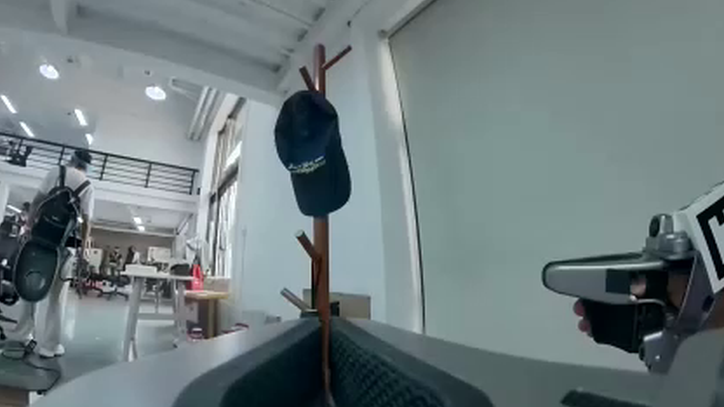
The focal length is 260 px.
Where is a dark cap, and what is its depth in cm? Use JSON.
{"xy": [308, 131], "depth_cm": 59.1}
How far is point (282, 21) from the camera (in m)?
2.00
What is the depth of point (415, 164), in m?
1.43
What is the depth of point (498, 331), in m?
0.91
